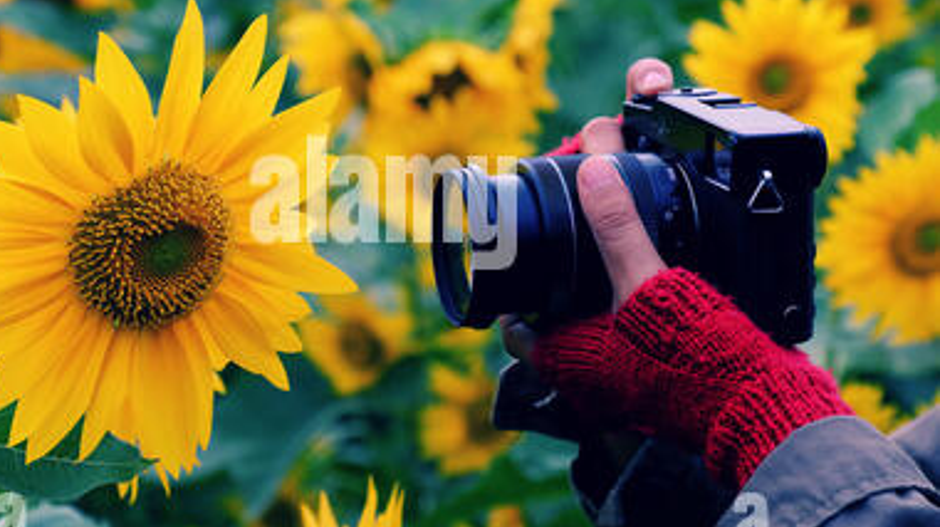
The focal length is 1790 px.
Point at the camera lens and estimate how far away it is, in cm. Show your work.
Pixel: (542, 236)
Opposite edges: (434, 263), (693, 204)
Span in pixels = √((693 - 434)² + (263 - 204)²) = 266 px
Actual span ≈ 11.0 cm
Depth = focal length · actual span / span in pixels = 1790 · 11.0 / 266 = 74.0 cm
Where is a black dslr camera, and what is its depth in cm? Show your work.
Pixel: (681, 201)
Opposite edges: (434, 251), (820, 181)
Span in pixels = √((820 - 434)² + (251 - 181)²) = 392 px
Actual span ≈ 16.2 cm
Depth = focal length · actual span / span in pixels = 1790 · 16.2 / 392 = 74.0 cm
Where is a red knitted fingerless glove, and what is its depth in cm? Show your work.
Pixel: (688, 374)
Opposite edges: (542, 337), (849, 411)
Span in pixels = √((849 - 542)² + (411 - 337)²) = 316 px
Actual span ≈ 12.5 cm
Depth = focal length · actual span / span in pixels = 1790 · 12.5 / 316 = 70.8 cm
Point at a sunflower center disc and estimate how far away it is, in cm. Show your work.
Pixel: (152, 248)
Opposite edges: (92, 305), (216, 181)
Span in pixels = √((216 - 92)² + (305 - 181)²) = 175 px
Actual span ≈ 6.5 cm
Depth = focal length · actual span / span in pixels = 1790 · 6.5 / 175 = 66.5 cm
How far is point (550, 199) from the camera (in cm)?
74.0
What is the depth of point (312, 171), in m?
0.663
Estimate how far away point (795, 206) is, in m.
0.728
